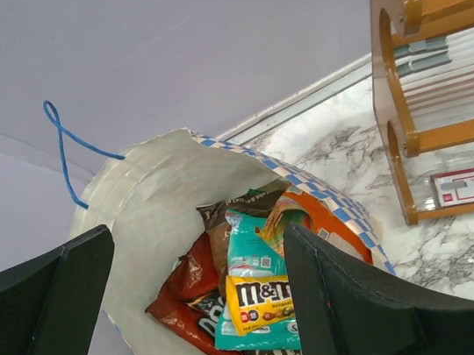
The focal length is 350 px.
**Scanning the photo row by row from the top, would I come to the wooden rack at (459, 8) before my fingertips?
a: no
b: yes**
b

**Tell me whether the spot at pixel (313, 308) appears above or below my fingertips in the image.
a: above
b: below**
b

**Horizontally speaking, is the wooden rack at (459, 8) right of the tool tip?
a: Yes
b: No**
a

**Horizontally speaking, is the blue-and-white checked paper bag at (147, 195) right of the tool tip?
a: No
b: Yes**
a

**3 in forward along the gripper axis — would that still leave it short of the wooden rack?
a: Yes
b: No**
a

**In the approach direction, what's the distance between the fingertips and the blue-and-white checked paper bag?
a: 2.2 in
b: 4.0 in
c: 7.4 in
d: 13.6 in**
c

